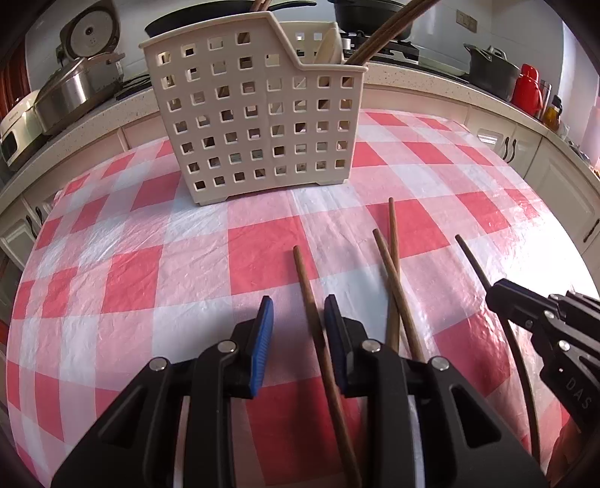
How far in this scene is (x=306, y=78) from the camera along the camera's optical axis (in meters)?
0.12

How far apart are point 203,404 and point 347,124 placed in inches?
7.34

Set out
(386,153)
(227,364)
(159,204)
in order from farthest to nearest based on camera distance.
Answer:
(386,153) → (159,204) → (227,364)

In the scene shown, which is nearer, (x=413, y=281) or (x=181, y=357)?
(x=181, y=357)

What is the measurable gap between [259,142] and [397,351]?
165mm

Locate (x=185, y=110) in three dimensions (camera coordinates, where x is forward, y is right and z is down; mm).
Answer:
(122, -76, -92)

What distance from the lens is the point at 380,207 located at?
186mm

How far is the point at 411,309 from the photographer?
0.419 ft

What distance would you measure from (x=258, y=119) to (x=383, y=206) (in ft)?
0.40

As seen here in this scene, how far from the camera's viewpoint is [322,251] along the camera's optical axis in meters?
0.16

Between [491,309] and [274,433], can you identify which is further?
[491,309]

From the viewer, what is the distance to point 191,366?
0.218ft

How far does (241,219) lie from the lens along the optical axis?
179 mm

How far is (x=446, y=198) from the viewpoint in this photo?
0.20 m

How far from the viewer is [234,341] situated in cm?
7.7

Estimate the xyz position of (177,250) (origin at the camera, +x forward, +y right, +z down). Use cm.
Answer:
(16.0, -9.3, 0.3)

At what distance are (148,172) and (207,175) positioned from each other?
146mm
